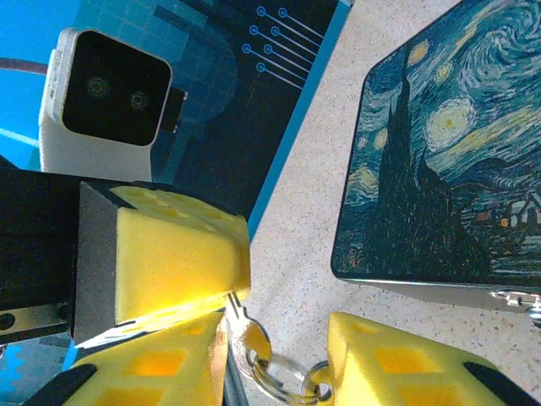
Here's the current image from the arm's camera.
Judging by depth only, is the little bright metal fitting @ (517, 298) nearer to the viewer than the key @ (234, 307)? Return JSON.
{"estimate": false}
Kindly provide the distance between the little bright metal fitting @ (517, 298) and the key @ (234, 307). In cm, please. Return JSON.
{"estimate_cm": 11.4}
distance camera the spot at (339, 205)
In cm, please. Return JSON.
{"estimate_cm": 40.8}
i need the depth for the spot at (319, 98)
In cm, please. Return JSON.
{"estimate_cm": 56.7}
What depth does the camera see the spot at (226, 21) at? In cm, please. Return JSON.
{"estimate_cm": 61.2}
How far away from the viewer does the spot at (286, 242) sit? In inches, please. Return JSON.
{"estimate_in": 19.7}
